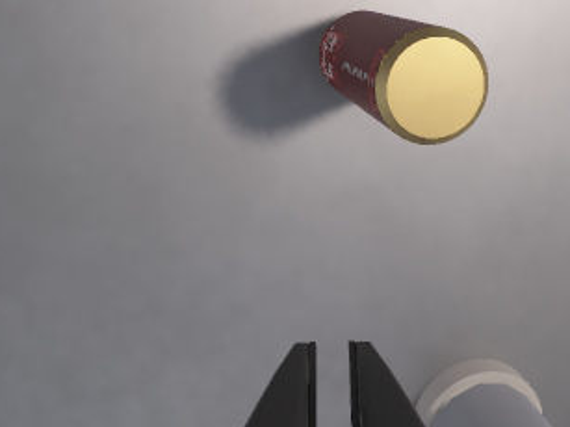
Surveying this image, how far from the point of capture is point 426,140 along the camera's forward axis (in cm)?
32.7

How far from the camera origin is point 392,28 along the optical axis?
33.6cm

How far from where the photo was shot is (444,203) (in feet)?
1.589

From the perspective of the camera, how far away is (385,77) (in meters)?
0.315

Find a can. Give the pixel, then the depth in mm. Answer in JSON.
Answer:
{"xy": [407, 75], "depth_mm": 315}

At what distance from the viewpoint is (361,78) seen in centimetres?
34.1
